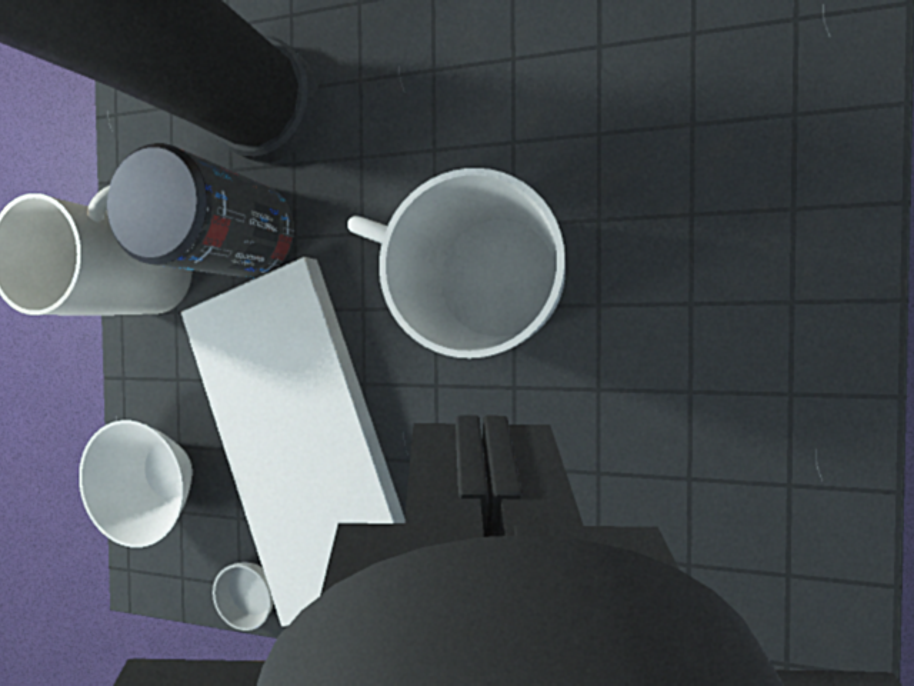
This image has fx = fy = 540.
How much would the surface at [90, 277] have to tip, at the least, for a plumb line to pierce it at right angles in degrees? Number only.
90
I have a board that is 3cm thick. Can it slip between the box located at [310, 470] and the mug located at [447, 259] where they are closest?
yes
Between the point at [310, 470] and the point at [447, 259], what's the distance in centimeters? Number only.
19
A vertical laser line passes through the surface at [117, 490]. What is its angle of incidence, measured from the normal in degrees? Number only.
57
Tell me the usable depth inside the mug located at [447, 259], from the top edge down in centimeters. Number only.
10
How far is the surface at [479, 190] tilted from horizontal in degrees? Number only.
88
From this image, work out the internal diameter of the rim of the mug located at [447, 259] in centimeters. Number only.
9
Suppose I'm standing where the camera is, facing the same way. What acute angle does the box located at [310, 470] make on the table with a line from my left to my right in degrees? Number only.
70
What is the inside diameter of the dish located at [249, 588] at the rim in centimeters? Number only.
5
